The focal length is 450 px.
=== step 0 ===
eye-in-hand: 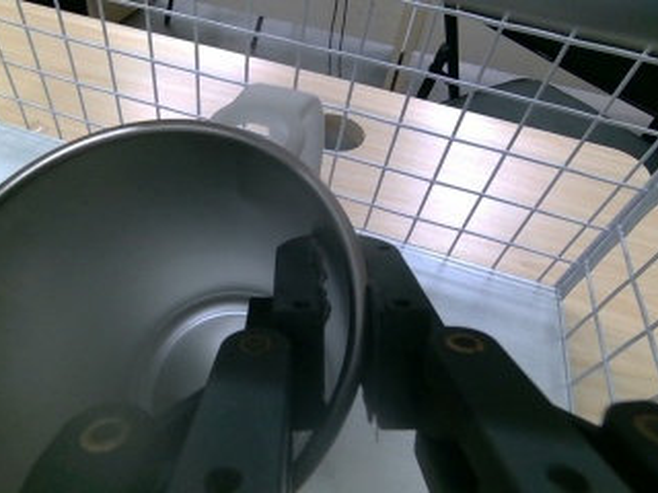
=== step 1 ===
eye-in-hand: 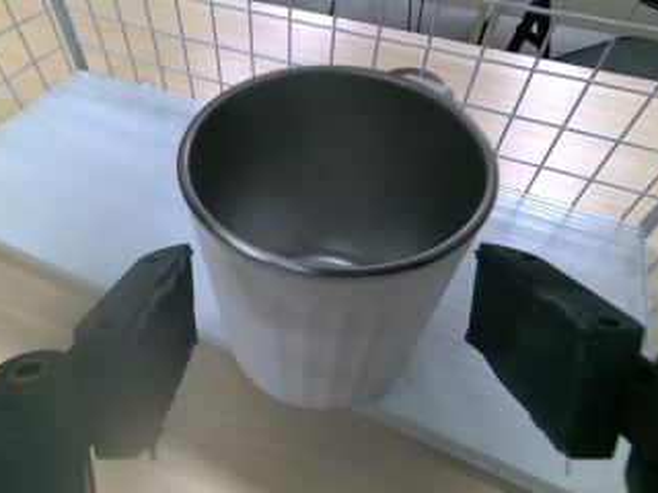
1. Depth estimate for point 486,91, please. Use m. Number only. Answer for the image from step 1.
0.356
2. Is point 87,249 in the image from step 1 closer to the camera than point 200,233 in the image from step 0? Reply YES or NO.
NO.
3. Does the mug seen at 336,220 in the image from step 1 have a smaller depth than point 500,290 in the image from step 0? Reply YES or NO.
YES.
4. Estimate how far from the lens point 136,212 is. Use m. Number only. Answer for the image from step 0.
0.140
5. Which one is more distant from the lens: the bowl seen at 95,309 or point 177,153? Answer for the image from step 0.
bowl seen at 95,309
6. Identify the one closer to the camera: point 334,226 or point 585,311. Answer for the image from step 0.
point 334,226
